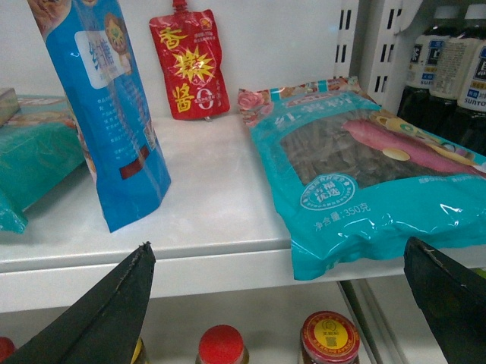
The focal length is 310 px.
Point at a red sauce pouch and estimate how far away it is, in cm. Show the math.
Position in the image: (190, 68)
Edges: (161, 66), (221, 51)
Apparent size = sqrt((221 - 161)^2 + (66 - 51)^2) = 62 px
True size: about 9.2 cm
Depth = focal length * true size / apparent size = 310 * 9.2 / 62 = 46.0 cm
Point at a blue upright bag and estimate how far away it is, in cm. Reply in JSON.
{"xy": [115, 114], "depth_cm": 21.4}
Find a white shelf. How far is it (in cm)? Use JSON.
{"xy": [213, 266], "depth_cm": 22.3}
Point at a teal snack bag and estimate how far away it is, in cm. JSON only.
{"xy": [364, 182], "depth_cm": 22.8}
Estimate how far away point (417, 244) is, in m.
0.093
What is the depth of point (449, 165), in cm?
24.3
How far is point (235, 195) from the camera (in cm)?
28.4
